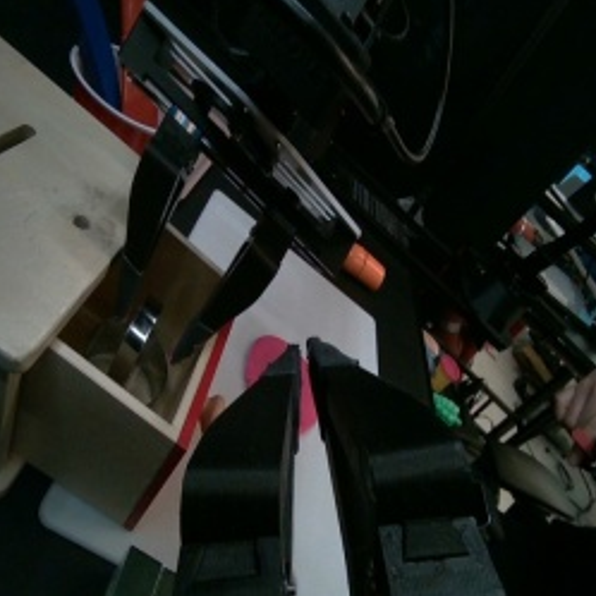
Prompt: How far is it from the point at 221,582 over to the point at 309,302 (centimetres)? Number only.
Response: 34.2

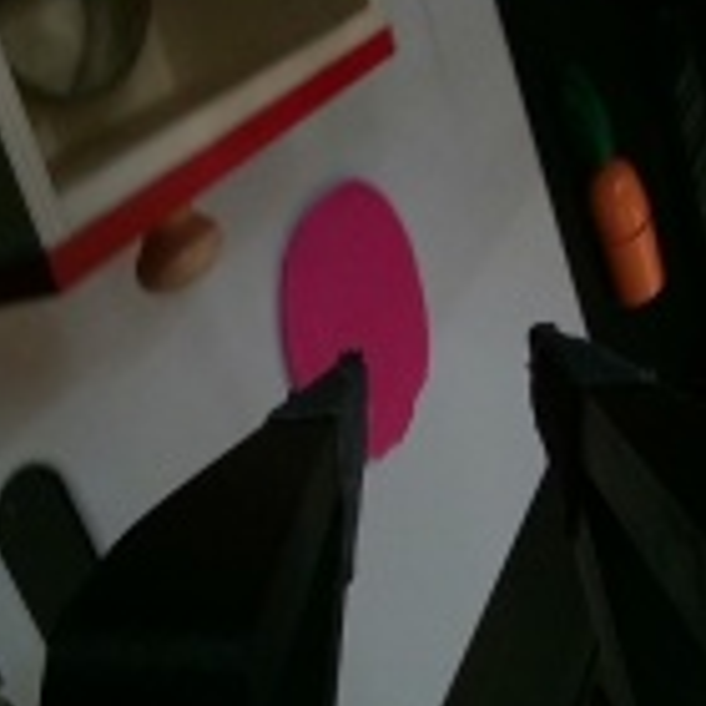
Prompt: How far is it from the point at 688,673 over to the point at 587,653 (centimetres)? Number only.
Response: 28.1

